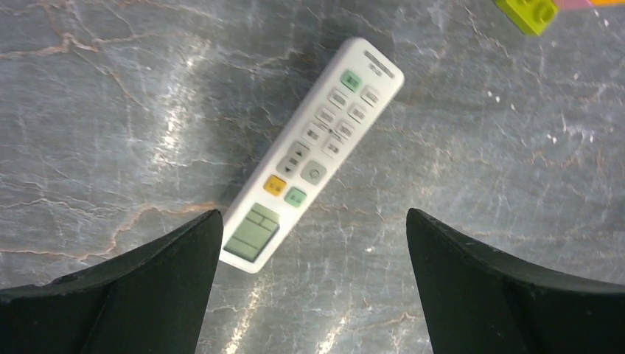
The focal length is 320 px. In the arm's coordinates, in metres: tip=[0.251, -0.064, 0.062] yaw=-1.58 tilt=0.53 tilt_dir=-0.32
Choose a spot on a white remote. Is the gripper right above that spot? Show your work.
White remote: at (359, 82)
Where the gripper would land: (303, 188)
Offset right in the image ≈ 0.030 m
Offset up in the image ≈ 0.057 m
Image right, in the arm's axes = (cos(yaw), sin(yaw)) = (cos(-1.58), sin(-1.58)) = (-0.009, -1.000)
Image up, in the arm's axes = (-sin(yaw), cos(yaw)) = (1.000, -0.009)
Move = offset right × image right + offset up × image up = 0.030 × (-0.009, -1.000) + 0.057 × (1.000, -0.009) = (0.057, -0.031) m
New position = tip + move = (0.251, -0.064) + (0.057, -0.031) = (0.308, -0.095) m
Length of the move = √(0.057² + (-0.031)²) = 0.065 m
Lined up (within 0.02 m)? 0.065 ≥ 0.02, so no
